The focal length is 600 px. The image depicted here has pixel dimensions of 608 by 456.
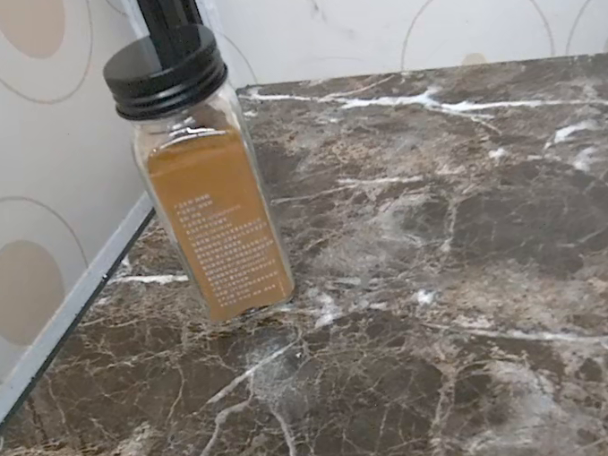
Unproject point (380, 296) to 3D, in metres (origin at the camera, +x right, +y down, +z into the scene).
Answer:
(0.034, 0.030, 0.265)

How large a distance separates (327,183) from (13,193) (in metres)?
0.182

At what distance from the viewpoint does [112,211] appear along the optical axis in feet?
1.448

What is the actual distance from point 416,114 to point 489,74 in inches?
2.16

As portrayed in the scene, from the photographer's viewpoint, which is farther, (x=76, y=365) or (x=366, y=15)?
(x=366, y=15)

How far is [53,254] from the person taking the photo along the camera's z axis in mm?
390

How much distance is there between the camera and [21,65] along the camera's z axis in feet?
1.243

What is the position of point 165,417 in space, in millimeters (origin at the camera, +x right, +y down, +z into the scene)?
(-57, 74, 242)

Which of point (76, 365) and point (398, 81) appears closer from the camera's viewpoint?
point (76, 365)

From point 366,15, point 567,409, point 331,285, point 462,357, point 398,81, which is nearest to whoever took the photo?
point 567,409

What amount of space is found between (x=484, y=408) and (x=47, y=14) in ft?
1.117

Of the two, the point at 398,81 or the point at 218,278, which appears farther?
the point at 398,81

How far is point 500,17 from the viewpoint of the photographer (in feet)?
1.399

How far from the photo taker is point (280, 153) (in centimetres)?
38.5

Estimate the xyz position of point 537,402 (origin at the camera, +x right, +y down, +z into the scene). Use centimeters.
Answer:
(8.3, 5.8, 20.3)

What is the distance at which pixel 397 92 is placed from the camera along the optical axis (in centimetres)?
40.6

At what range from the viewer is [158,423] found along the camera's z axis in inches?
9.50

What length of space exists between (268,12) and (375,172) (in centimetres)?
18.5

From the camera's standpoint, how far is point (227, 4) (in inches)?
18.87

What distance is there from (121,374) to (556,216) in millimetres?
209

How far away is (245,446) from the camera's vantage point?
0.725ft

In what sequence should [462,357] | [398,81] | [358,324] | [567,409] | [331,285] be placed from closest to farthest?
[567,409] → [462,357] → [358,324] → [331,285] → [398,81]

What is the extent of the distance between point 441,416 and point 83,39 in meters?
0.339
